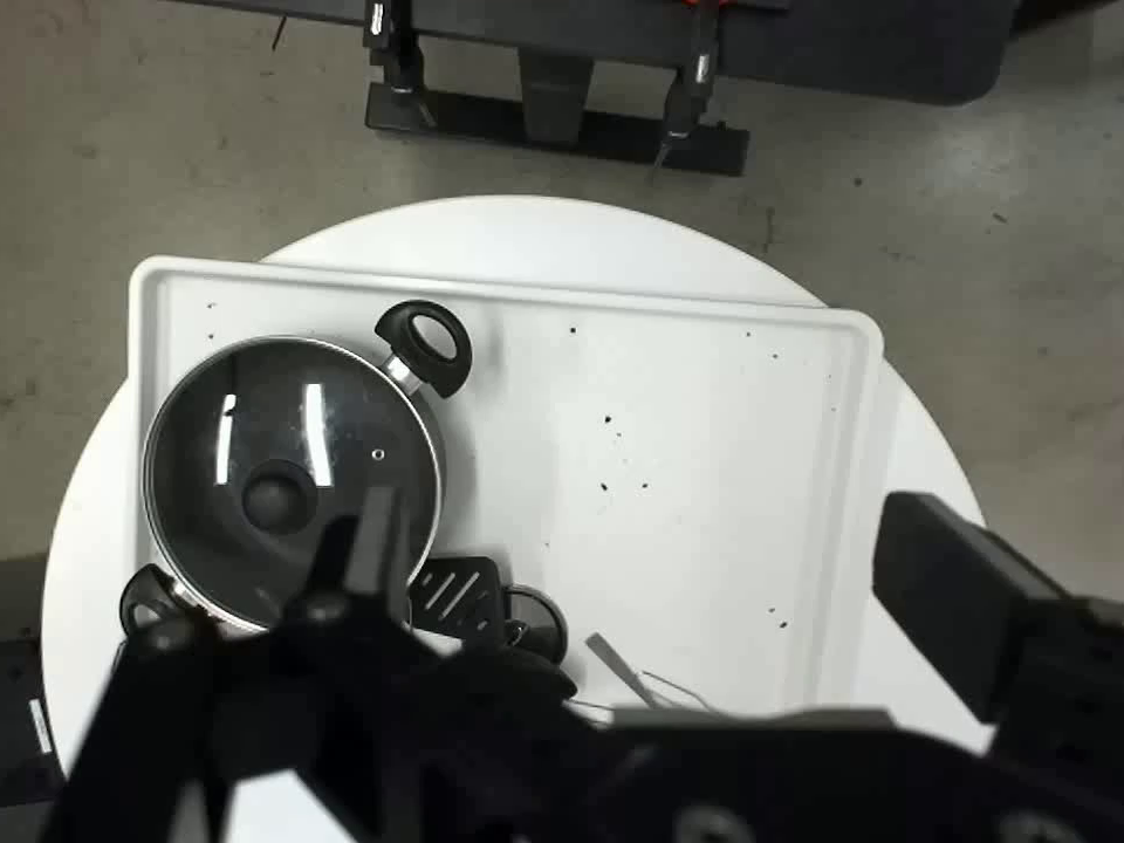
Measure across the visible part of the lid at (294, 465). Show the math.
Real span ≈ 23.7 cm
Opposite edges: (153, 529), (415, 411)
Apparent span = √((415 - 153)² + (529 - 411)²) = 287 px
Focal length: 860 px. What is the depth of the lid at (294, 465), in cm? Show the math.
Distance = focal length × real span / apparent span = 860 × 23.7 / 287 = 71.0 cm
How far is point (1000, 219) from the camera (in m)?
1.431
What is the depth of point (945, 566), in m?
0.139
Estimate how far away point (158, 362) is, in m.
0.793
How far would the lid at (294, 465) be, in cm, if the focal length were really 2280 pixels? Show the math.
Distance = focal length × real span / apparent span = 2280 × 23.7 / 287 = 188.3 cm
